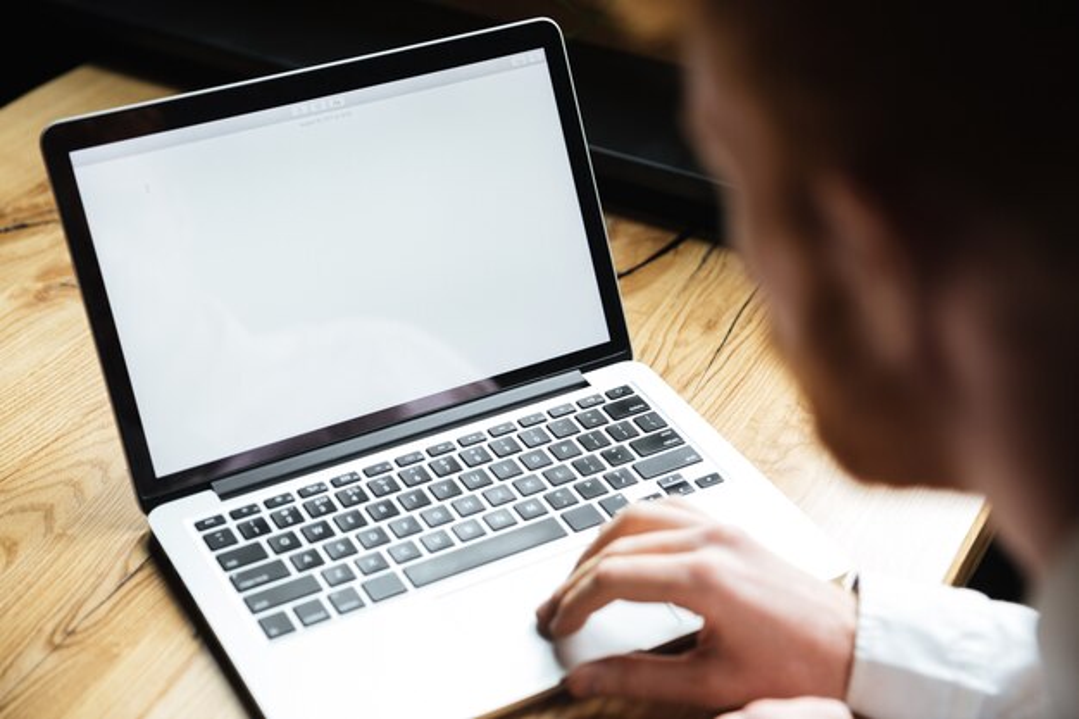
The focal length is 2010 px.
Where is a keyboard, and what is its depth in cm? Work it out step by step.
Pixel: (449, 509)
Edge pixels: (226, 571), (681, 437)
Apparent size = sqrt((681 - 226)**2 + (571 - 437)**2) = 474 px
True size ~ 26.6 cm
Distance = focal length * true size / apparent size = 2010 * 26.6 / 474 = 112.8 cm
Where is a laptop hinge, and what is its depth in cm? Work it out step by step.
Pixel: (397, 435)
Edge pixels: (214, 490), (583, 376)
Apparent size = sqrt((583 - 214)**2 + (490 - 376)**2) = 386 px
True size ~ 22.5 cm
Distance = focal length * true size / apparent size = 2010 * 22.5 / 386 = 117.2 cm
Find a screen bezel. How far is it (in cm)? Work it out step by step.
Pixel: (300, 92)
Edge pixels: (83, 299), (585, 143)
Apparent size = sqrt((585 - 83)**2 + (299 - 143)**2) = 526 px
True size ~ 30.1 cm
Distance = focal length * true size / apparent size = 2010 * 30.1 / 526 = 115.0 cm
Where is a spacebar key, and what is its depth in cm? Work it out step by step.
Pixel: (485, 552)
Edge pixels: (407, 576), (561, 525)
Apparent size = sqrt((561 - 407)**2 + (576 - 525)**2) = 162 px
True size ~ 8.9 cm
Distance = focal length * true size / apparent size = 2010 * 8.9 / 162 = 110.4 cm
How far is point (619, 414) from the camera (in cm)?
120.4
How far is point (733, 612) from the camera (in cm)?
104.7
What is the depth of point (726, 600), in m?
1.05
